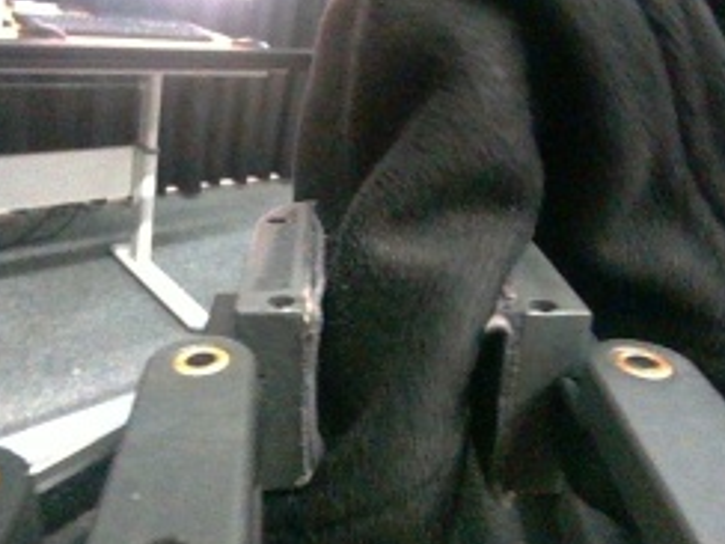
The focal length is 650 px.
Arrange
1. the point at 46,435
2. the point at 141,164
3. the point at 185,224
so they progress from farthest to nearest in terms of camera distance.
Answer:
the point at 185,224 → the point at 141,164 → the point at 46,435

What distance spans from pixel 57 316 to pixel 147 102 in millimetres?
608

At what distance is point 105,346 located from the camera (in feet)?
5.199

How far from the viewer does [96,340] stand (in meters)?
1.600

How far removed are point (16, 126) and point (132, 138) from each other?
1.204 ft

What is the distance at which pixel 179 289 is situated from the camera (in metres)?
1.837

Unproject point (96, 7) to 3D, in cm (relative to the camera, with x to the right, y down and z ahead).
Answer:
(-67.6, -67.2, 156.5)

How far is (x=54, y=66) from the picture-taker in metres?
0.982

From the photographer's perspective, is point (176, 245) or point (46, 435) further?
point (176, 245)

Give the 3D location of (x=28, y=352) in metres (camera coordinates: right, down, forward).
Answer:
(-0.798, 0.191, 1.498)

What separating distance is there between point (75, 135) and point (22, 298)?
52.1cm

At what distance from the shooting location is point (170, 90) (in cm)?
217.8

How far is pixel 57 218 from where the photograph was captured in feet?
6.960

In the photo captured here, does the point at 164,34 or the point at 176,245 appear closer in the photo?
the point at 164,34

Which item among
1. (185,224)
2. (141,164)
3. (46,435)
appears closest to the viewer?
(46,435)

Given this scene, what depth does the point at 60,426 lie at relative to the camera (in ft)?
4.326

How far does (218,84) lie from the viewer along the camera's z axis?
2.311 metres

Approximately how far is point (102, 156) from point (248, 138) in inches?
34.99

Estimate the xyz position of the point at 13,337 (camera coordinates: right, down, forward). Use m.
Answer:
(-0.857, 0.160, 1.536)

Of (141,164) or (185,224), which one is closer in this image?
(141,164)

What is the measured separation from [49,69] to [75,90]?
91.6 cm

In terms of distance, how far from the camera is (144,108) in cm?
165.4

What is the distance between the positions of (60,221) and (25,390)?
888 millimetres
